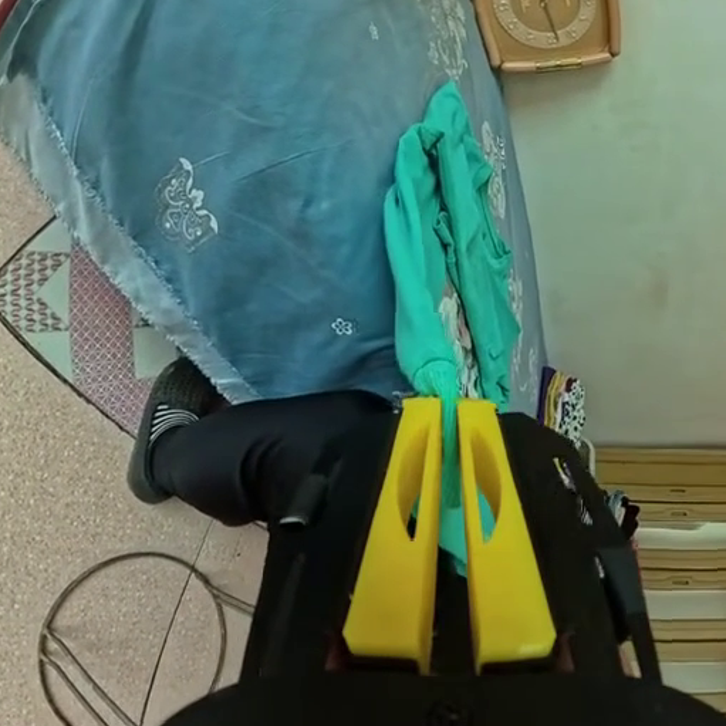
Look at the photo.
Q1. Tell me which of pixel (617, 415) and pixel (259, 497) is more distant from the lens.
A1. pixel (617, 415)

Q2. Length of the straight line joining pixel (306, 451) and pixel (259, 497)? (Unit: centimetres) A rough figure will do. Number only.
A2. 9

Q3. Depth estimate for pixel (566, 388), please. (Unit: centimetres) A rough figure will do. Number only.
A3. 151

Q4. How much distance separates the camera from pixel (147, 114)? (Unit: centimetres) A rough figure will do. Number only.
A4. 32

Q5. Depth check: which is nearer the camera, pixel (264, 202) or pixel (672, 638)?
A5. pixel (264, 202)

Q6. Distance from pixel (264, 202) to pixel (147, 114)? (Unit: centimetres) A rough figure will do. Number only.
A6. 15

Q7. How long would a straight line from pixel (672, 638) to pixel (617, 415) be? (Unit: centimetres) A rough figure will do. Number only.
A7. 126

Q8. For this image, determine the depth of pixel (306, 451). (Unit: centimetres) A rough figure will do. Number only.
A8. 38

